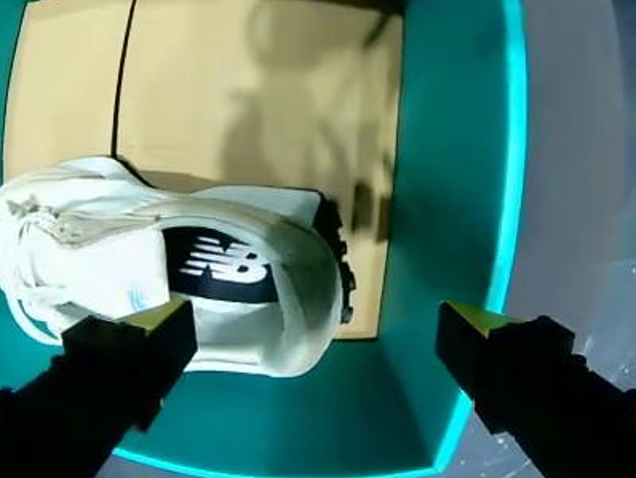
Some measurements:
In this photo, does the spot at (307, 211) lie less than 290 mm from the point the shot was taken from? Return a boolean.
true

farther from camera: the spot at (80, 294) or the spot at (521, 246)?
spot at (521, 246)

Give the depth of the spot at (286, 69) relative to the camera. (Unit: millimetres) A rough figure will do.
215

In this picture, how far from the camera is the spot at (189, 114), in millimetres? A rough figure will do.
218

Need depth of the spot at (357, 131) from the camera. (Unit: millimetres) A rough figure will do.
228

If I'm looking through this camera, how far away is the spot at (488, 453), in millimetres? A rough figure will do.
326

